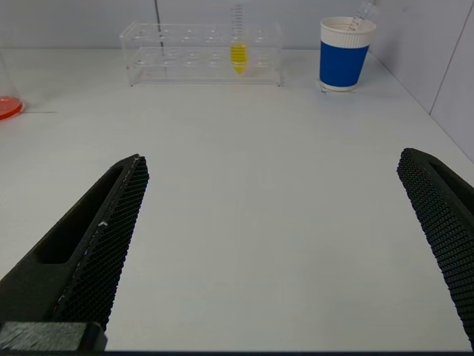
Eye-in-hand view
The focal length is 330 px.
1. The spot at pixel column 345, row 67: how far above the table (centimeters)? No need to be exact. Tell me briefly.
Its height is 4 centimetres.
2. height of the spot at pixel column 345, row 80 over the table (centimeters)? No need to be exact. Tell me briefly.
Its height is 2 centimetres.
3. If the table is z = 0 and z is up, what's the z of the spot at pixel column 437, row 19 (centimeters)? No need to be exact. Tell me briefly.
Its height is 11 centimetres.
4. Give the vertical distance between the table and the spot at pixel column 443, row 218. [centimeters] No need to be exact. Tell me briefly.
It's 15 centimetres up.
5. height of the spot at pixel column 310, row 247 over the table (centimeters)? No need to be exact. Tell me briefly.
Its height is 0 centimetres.
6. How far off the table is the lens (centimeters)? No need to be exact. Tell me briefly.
It's 22 centimetres up.
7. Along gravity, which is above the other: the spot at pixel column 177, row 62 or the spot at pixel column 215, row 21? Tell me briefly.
The spot at pixel column 215, row 21 is higher.
